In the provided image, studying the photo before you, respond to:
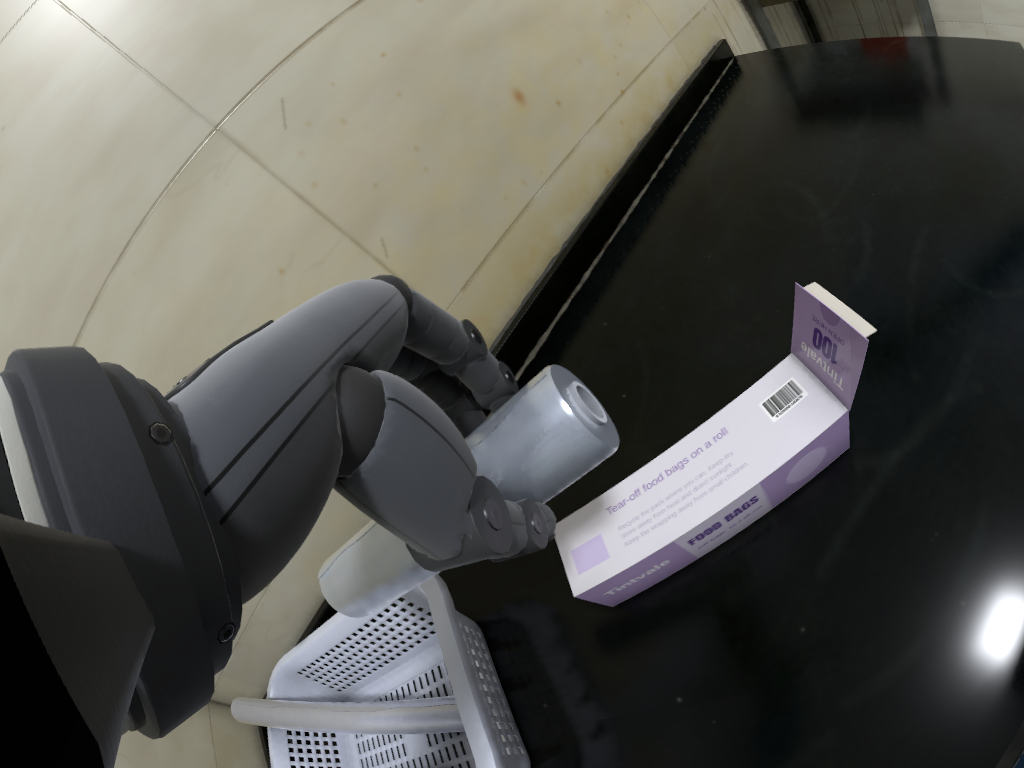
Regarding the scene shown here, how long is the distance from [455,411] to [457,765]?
0.318 metres

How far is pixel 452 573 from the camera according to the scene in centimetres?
39.8

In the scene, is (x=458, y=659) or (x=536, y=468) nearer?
(x=536, y=468)

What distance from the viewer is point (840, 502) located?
21.0 cm

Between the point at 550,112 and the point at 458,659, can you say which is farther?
the point at 550,112

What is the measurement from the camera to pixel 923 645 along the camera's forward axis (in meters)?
0.128

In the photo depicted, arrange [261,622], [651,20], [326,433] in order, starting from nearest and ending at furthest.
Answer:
[326,433]
[261,622]
[651,20]

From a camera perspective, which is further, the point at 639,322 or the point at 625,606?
the point at 639,322

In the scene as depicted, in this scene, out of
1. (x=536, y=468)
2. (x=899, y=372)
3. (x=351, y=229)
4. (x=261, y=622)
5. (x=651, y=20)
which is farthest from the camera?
(x=651, y=20)

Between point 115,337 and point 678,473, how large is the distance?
46.4cm

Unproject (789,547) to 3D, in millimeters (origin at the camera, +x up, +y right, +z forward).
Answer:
(-103, 175, 220)

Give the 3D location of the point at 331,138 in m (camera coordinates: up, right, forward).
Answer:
(0.228, -0.168, 0.332)

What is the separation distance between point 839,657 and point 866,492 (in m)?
0.103

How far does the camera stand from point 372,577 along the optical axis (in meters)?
0.190

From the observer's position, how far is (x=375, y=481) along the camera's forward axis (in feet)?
0.277

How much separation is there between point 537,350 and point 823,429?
34.2cm

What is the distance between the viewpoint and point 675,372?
356mm

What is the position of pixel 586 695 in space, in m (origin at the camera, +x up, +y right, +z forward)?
(-0.221, 0.053, 0.248)

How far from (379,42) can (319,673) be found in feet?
2.159

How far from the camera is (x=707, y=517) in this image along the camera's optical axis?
0.221 meters

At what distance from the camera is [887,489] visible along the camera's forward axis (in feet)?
0.627

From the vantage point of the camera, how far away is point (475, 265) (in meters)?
0.450

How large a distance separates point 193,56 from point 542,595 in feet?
1.862
